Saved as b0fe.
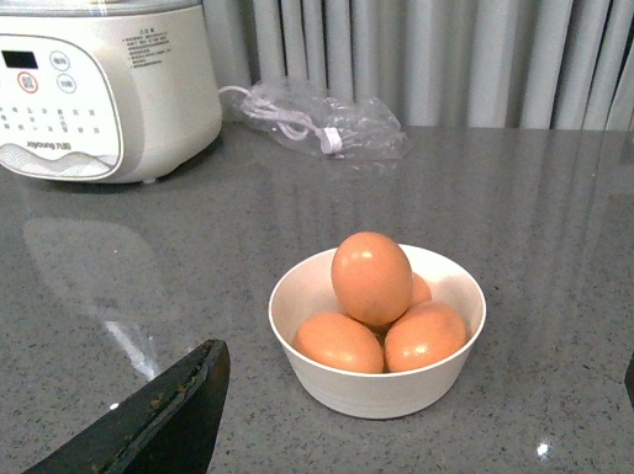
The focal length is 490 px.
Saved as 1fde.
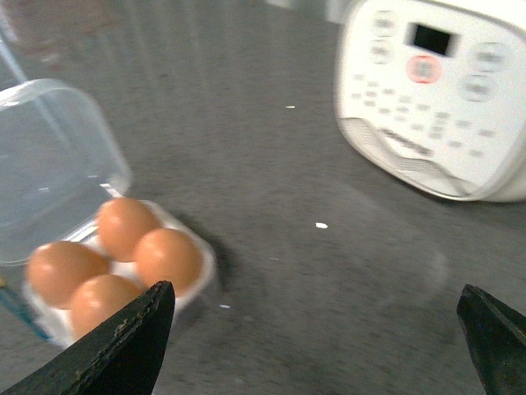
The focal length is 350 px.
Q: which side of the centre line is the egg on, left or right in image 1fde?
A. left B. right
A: A. left
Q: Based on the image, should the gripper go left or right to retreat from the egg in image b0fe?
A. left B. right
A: A. left
